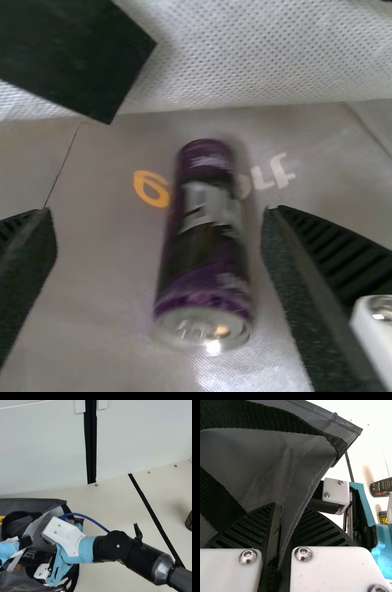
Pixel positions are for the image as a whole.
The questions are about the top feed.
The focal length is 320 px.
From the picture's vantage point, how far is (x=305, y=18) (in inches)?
3.08

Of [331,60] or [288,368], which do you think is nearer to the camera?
[331,60]

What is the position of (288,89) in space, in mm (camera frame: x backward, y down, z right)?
(-94, -31, 27)

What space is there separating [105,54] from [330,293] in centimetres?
7.2

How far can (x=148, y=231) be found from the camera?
27.3 centimetres

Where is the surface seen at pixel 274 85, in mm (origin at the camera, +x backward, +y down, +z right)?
(-92, -31, 22)

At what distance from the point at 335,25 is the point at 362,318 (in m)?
0.068

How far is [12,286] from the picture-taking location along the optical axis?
0.085 meters

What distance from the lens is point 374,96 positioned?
3.86 inches

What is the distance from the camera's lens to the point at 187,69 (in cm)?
8.5

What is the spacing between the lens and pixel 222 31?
0.080m

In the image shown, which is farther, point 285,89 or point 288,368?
point 288,368

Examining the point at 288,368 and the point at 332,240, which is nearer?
the point at 332,240

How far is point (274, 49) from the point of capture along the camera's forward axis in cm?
8.4

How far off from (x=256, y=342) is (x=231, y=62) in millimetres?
184

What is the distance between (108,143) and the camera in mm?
348

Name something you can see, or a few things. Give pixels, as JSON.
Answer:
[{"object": "can", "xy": [206, 237]}]
